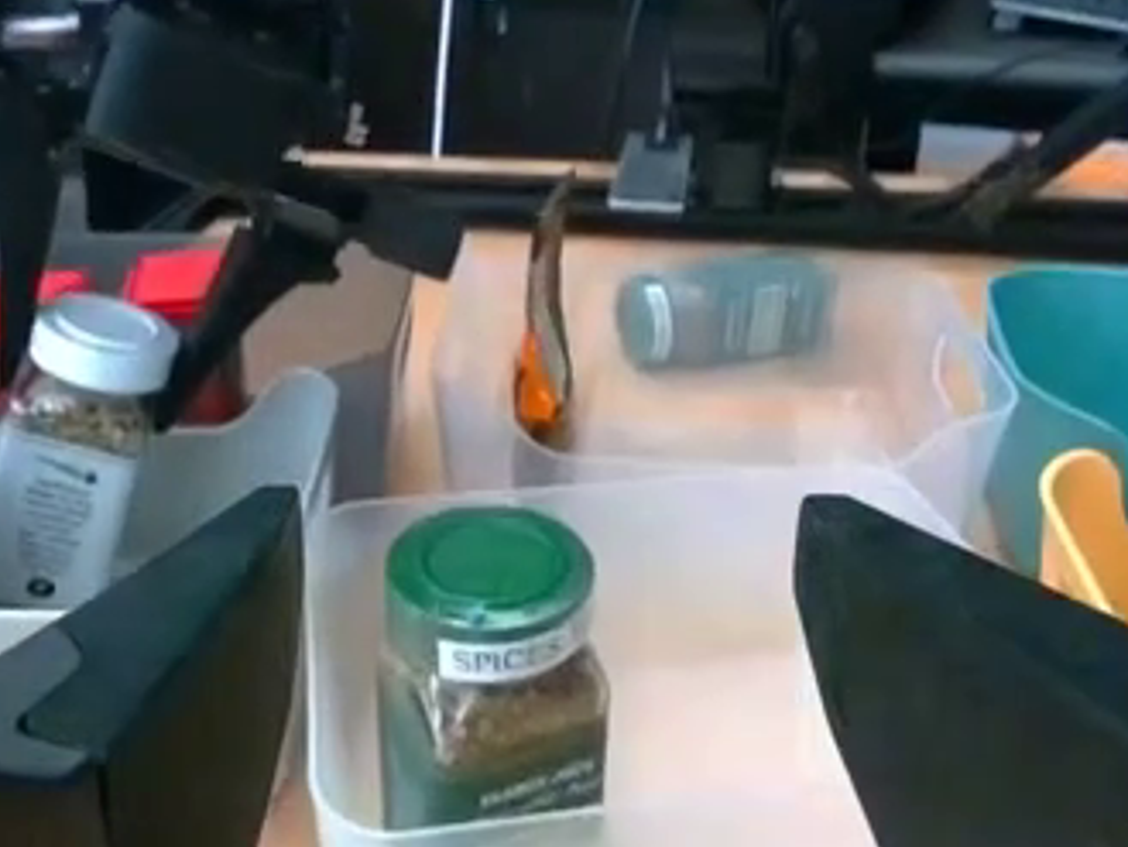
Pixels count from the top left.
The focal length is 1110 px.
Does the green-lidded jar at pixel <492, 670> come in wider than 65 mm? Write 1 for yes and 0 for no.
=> 0
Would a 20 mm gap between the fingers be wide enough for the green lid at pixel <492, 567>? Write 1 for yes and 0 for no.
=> 0
